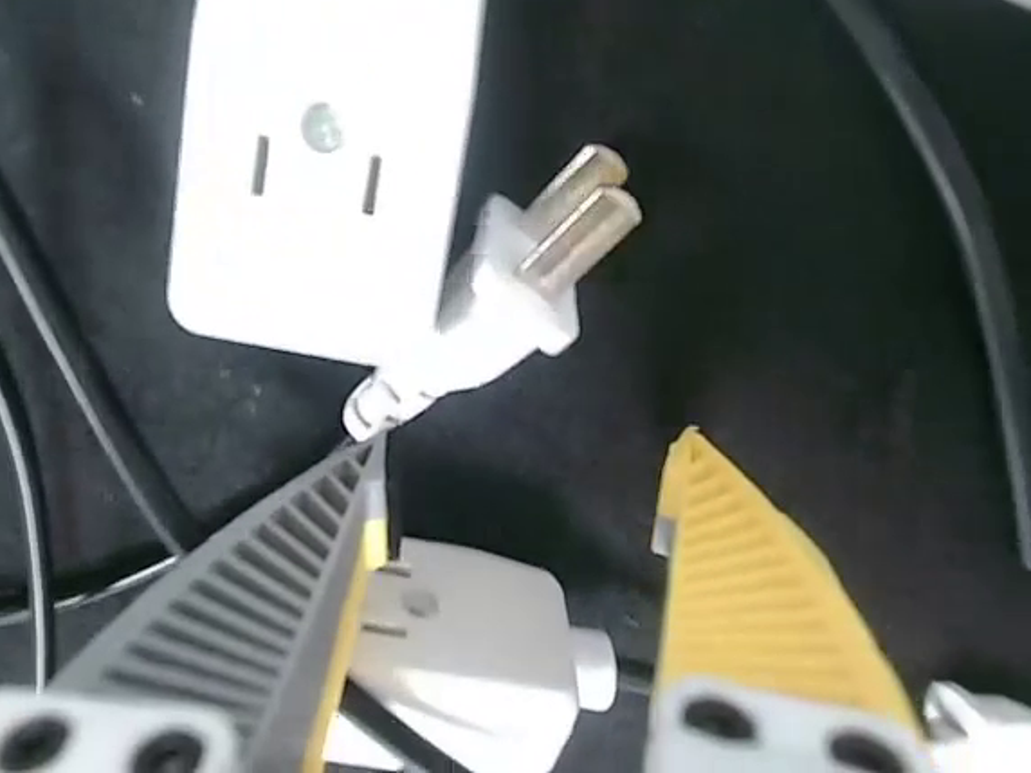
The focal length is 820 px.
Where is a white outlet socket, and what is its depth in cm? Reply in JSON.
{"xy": [328, 143], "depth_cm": 8.5}
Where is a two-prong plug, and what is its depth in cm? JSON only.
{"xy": [518, 294], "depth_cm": 9.6}
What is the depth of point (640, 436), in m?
0.125
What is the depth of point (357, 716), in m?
0.106
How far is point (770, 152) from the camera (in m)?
0.107
